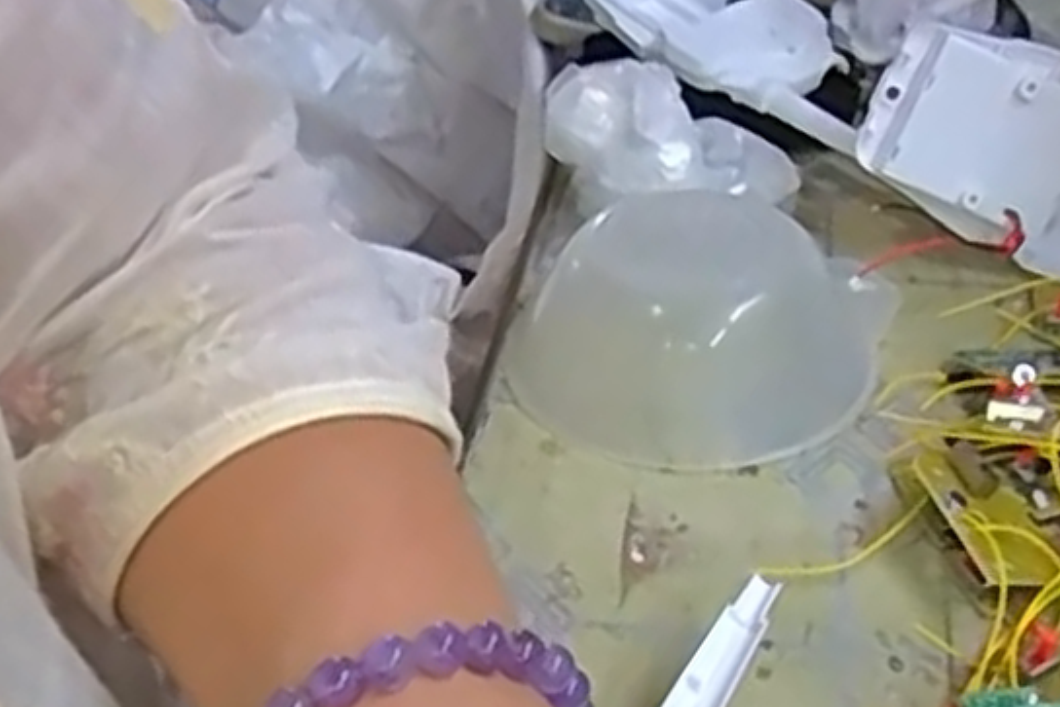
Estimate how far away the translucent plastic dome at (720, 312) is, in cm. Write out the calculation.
Edge pixels: (511, 331), (884, 328)
True span ≈ 11.0 cm
Span in pixels = sqrt((884 - 511)^2 + (331 - 328)^2) = 373 px
Focal length ≈ 1280 px
Distance from the camera = focal length * true span / span in pixels = 1280 * 11.0 / 373 = 37.7 cm
